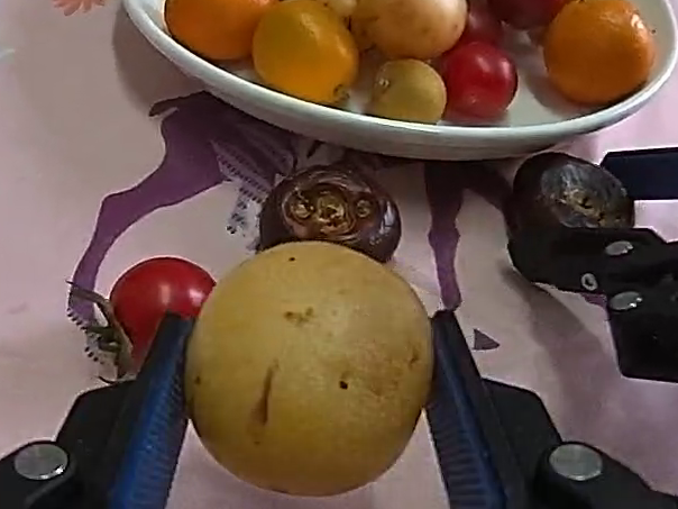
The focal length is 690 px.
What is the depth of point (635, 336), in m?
0.139
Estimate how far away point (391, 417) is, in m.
0.100
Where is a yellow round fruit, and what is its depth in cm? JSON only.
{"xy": [309, 366], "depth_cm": 9.8}
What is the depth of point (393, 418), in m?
0.100
